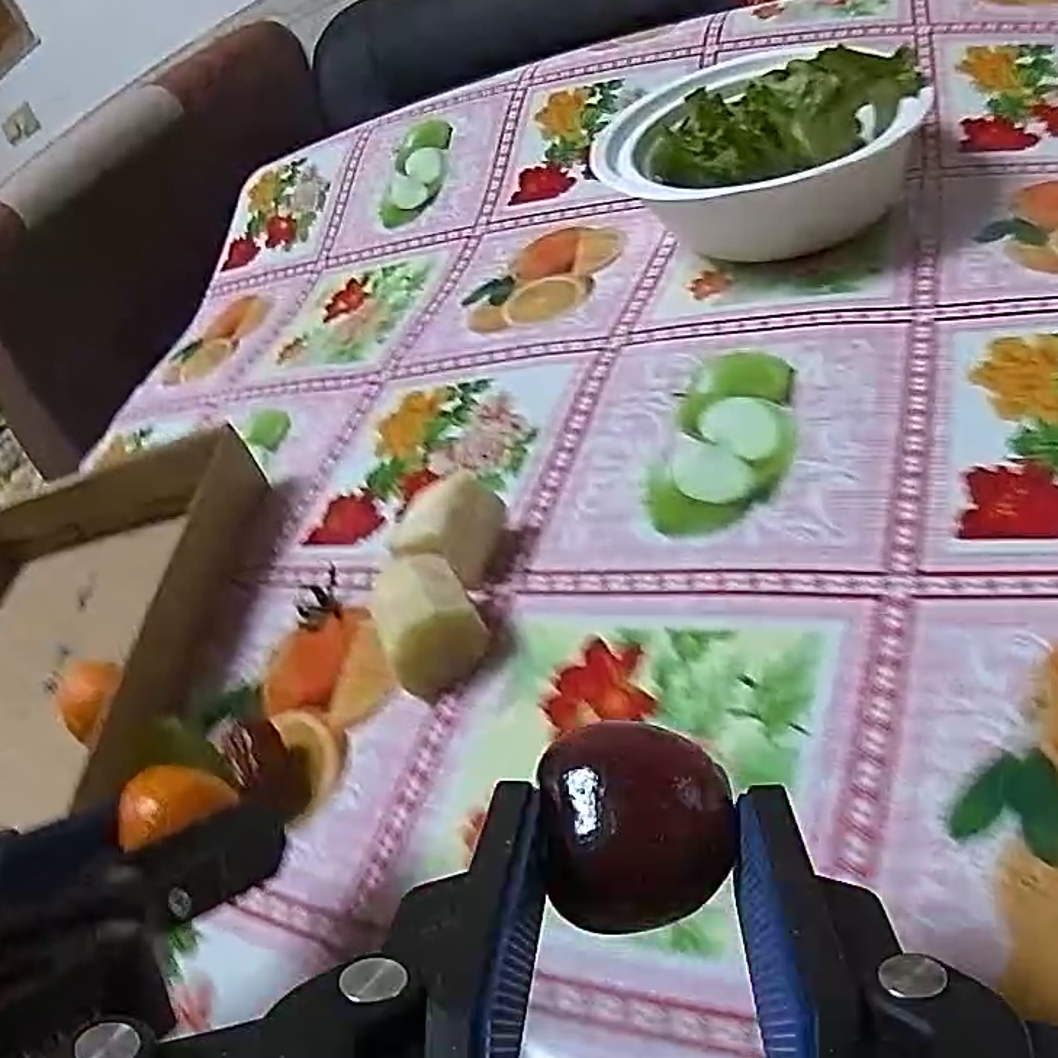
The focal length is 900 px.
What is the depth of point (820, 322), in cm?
31.5
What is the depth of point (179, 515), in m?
0.390
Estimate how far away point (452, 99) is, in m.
0.522
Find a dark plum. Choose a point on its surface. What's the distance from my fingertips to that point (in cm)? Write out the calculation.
Where the fingertips would meet: at (640, 826), depth ≈ 12.9 cm
Dark plum: at (636, 848), depth ≈ 11.7 cm
Ahead = object depth - fingertip depth = 11.7 - 12.9 = -1.2 cm
Right of the fingertips ≈ -0.1 cm
Down from the fingertips ≈ 0.0 cm
Straight-line distance = √(ahead² + right² + down²) = √((-1.2)² + (-0.1)² + 0.0²) = 1.2 cm
